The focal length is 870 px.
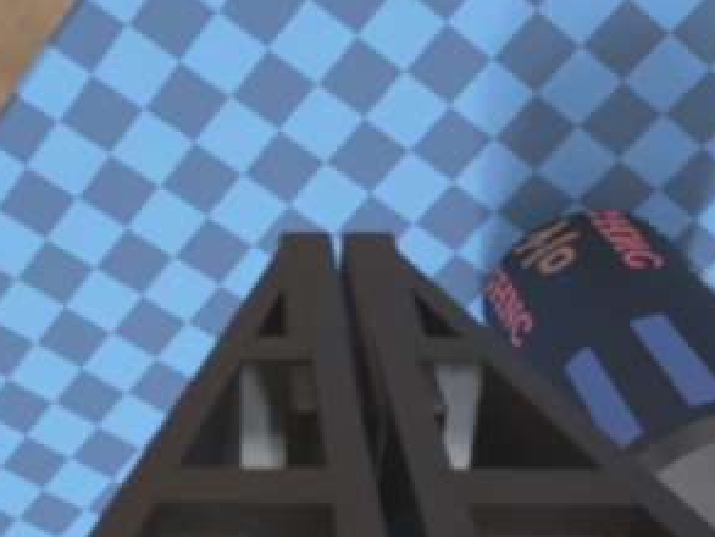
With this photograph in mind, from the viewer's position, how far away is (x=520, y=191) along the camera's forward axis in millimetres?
315

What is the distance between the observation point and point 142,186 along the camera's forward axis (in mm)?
291

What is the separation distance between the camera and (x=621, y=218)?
1.034ft

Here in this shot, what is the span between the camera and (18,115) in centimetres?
27.0

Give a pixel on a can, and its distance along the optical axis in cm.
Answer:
(686, 389), 24.2 cm
